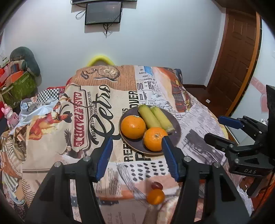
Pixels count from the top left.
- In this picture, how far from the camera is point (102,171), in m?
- 0.073 meters.
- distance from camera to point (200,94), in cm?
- 179.0 centimeters.
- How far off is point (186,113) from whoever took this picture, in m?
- 0.408 meters.
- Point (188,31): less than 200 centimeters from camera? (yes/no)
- Yes.
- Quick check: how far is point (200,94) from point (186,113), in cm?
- 174.1 centimeters.
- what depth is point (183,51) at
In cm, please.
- 134.8 centimeters.
